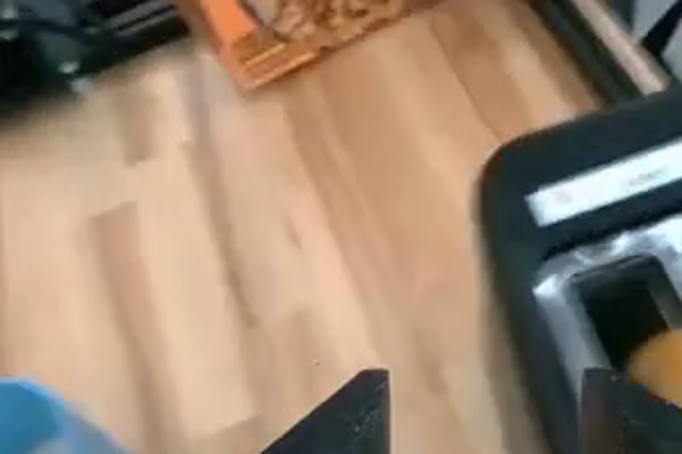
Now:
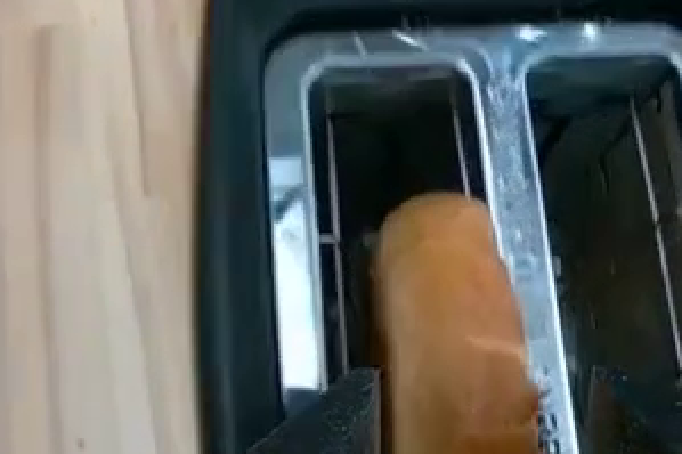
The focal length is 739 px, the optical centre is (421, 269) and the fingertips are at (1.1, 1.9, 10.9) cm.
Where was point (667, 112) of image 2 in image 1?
out of view
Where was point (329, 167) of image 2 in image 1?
[589, 334]
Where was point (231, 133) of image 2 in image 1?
[529, 326]
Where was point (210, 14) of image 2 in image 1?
[496, 264]
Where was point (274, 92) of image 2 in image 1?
[544, 297]
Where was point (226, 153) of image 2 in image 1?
[531, 338]
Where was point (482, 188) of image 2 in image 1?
out of view
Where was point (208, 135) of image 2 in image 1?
[519, 330]
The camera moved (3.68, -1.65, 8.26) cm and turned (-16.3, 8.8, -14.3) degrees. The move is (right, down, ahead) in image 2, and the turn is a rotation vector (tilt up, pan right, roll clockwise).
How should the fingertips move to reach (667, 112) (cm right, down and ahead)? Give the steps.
Same point in image 1: out of view, so can't triangulate
Estimated depth ≈ 16.1 cm
Right of the camera = (x - centre x) · depth / focal length = (667 - 421) · 16.1 / 739 = 5.4 cm
Down from the camera = (y - centre y) · depth / focal length = (112 - 269) · 16.1 / 739 = -3.4 cm
From the fingertips = (right, down, depth) - fingertips = (5.4, -3.4, 16.1) - (1.1, 1.9, 10.9) = (4.3, -5.3, 5.2) cm
Is that point where the fingertips would close? no
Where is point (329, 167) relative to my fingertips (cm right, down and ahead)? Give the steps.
Same point in image 1: (589, 334)
Lens distortion: small
Without the rotation = (589, 334) rotated by (16.3, -8.8, 14.3) degrees = (479, 150)
Shift in x = 479 - 329 = 150 px
Pixels from centre = 479 - 421 = 58 px
Depth = (focal length · move right - pixels from centre · move ahead) / shift = (739 · 3.68 - 58 · 8.26) / 150 = (2719.52 - 479.08) / 150 = 2240.44 / 150 = 14.9 cm
Right of the camera = (x - centre x) · depth / focal length = (329 - 421) · 14.9 / 739 = -1.9 cm
Down from the camera = (y - centre y) · depth / focal length = (167 - 269) · 14.9 / 739 = -2.1 cm
From the fingertips = (right, down, depth) - fingertips = (-1.9, -2.1, 14.9) - (1.1, 1.9, 10.9) = (-3.0, -4.0, 4.0) cm
Is that point where the fingertips would close? no
